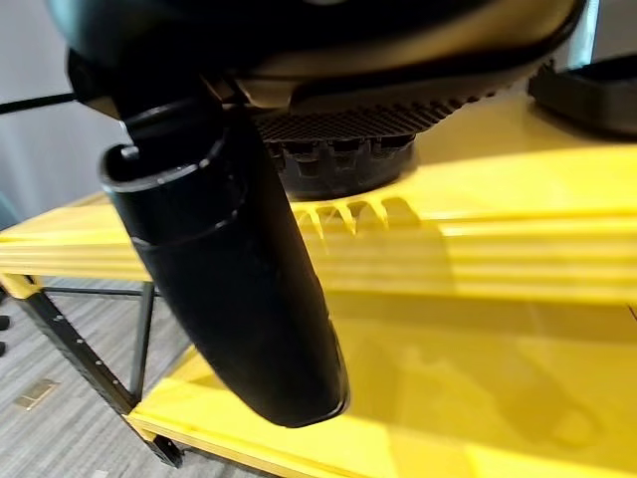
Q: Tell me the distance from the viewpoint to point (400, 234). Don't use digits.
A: one hundred eighty-two millimetres
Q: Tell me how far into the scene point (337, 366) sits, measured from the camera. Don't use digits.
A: seventy-seven millimetres
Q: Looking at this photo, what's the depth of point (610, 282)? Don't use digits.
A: one hundred forty-nine millimetres
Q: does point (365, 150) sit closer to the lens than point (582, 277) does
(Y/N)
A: Y
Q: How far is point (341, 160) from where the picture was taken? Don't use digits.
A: one hundred twenty-six millimetres
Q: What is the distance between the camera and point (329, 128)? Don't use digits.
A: seventy-six millimetres
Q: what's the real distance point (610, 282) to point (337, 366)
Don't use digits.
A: one hundred sixty millimetres
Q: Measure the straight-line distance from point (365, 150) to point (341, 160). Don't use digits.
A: thirteen millimetres
